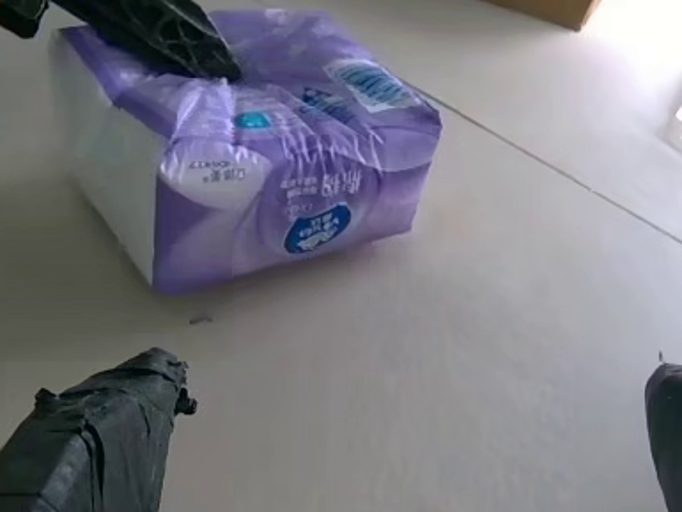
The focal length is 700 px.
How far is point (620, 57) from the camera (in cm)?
49.0
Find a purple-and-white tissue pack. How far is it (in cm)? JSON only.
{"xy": [224, 181], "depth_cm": 22.0}
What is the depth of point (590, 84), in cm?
45.3
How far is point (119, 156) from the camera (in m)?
0.229
